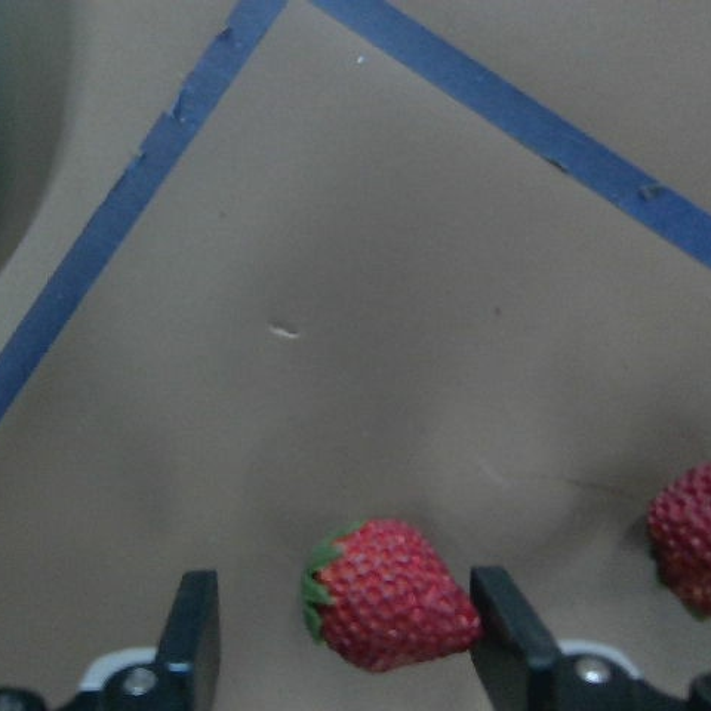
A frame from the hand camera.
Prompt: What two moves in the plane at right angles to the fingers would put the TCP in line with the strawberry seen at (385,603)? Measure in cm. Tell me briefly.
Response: 0.7 cm right and 1.0 cm up.

